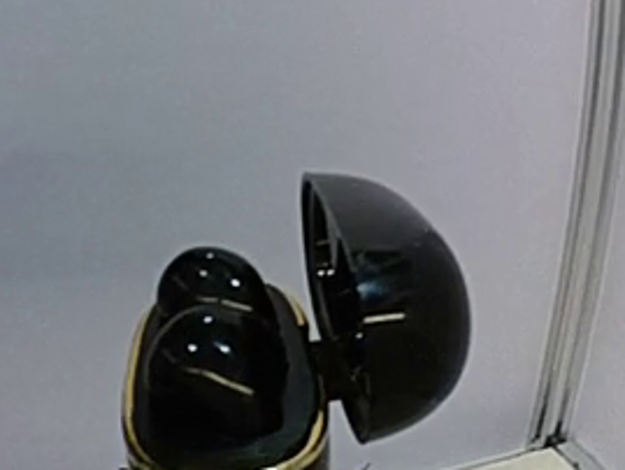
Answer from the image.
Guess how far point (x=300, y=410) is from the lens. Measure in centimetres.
Roughly 8.6 centimetres from the viewpoint.
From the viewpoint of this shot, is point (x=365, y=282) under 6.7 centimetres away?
no
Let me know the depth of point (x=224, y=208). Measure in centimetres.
61.6 centimetres, roughly.
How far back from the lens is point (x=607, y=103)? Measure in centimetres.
Looks like 68.4 centimetres.
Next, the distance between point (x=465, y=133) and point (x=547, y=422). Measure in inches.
That's roughly 13.4 inches.
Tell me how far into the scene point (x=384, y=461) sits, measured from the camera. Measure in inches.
Estimated at 30.0 inches.
